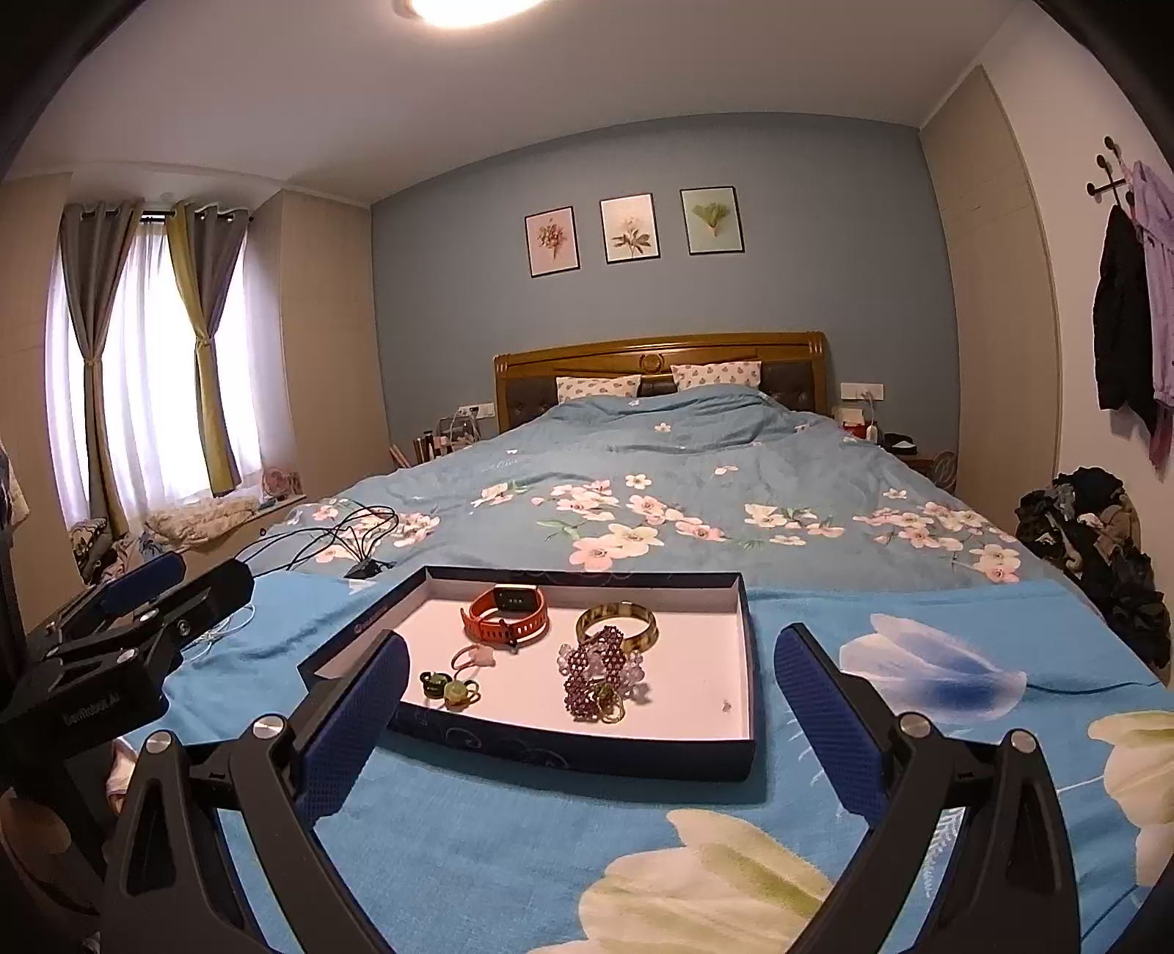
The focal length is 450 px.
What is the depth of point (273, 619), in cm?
37.7
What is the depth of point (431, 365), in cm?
266.6
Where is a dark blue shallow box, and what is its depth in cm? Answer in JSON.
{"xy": [690, 723], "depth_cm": 23.6}
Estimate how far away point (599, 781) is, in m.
0.203
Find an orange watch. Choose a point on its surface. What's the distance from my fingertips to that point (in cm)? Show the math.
Where the fingertips would meet: pixel (593, 632), depth ~ 12.9 cm
Orange watch: pixel (507, 597), depth ~ 37.9 cm
Ahead = object depth - fingertip depth = 37.9 - 12.9 = 25.0 cm
Right of the fingertips ~ -7.2 cm
Down from the fingertips ~ 4.0 cm
Straight-line distance = sqrt(ahead**2 + right**2 + down**2) = sqrt(25.0**2 + (-7.2)**2 + 4.0**2) = 26.3 cm
